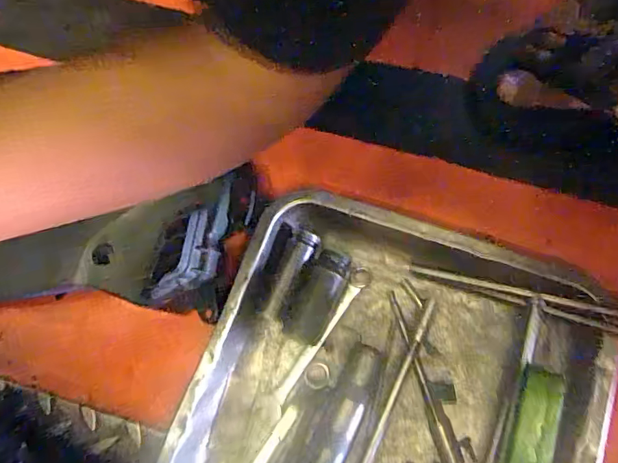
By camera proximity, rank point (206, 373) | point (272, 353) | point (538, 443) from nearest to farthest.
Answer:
point (538, 443) < point (206, 373) < point (272, 353)

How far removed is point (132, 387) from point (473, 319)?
302 mm

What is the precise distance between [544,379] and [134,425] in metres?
0.33

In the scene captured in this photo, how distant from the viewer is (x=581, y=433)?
1.008 ft

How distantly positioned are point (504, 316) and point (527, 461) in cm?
12.2

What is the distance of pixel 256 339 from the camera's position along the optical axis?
0.39 m

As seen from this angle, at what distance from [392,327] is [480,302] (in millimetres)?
79

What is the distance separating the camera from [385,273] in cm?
39.5

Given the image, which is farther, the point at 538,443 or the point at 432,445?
the point at 432,445

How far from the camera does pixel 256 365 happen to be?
1.271 ft

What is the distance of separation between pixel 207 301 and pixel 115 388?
116 mm

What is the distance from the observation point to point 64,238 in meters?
0.39

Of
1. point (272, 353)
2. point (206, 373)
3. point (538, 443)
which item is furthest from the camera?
point (272, 353)

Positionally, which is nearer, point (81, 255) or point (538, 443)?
point (538, 443)

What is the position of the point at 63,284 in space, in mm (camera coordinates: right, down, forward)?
(-193, 43, 387)

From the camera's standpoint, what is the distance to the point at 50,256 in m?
0.39

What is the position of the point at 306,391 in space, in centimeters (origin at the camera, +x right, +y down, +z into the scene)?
(-0.1, 13.2, 37.5)

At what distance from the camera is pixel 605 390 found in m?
0.31

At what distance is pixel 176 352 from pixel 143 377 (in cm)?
3.4

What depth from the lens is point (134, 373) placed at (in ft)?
1.38

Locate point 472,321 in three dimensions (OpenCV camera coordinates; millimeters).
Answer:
(140, 78, 377)

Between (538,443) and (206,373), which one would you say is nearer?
(538,443)

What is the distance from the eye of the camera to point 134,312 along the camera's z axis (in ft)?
1.44
